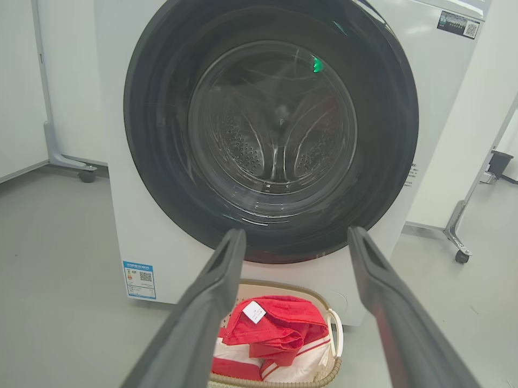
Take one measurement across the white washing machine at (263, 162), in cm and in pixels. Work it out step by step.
Real span ≈ 61.8 cm
Edges: (108, 162), (428, 162)
Apparent span = 428 - 108 = 320 px
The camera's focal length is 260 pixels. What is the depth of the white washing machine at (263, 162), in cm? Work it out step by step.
Depth = focal length * real span / apparent span = 260 * 61.8 / 320 = 50.2 cm
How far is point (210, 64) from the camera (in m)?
0.439
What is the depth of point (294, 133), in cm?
51.6
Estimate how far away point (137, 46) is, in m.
0.404
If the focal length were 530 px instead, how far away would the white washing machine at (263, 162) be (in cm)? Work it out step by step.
Depth = focal length * real span / apparent span = 530 * 61.8 / 320 = 102.4 cm
